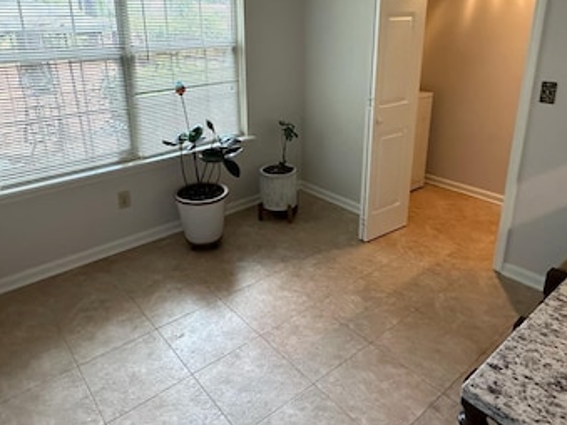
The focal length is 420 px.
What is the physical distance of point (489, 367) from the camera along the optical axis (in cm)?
95

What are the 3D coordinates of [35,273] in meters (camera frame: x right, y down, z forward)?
(-1.51, 0.35, 2.65)

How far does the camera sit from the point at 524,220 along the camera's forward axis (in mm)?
2533

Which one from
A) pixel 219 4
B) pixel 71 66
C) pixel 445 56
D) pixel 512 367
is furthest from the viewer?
pixel 445 56

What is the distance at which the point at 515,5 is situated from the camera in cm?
317

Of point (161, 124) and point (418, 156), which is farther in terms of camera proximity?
point (418, 156)

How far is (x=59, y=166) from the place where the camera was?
2.58 m

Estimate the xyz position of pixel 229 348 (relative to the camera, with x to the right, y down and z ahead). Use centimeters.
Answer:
(-26, 63, 217)

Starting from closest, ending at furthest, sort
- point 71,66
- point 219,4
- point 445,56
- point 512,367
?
point 512,367
point 71,66
point 219,4
point 445,56

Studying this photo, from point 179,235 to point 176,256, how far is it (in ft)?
0.95

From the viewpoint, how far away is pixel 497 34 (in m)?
3.34

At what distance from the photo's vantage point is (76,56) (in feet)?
7.85

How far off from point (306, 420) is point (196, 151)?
1870 mm

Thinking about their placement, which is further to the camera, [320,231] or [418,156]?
[418,156]

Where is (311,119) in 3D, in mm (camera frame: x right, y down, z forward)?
(244, -838, 3639)

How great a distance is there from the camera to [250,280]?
2683mm

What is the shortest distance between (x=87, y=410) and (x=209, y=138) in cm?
191

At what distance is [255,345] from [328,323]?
16.0 inches

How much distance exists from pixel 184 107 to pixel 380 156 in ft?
4.70

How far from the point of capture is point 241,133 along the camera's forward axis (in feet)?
11.1

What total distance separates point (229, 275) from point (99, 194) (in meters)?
1.00

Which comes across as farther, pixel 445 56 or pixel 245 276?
pixel 445 56

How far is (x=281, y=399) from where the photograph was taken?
1918 mm
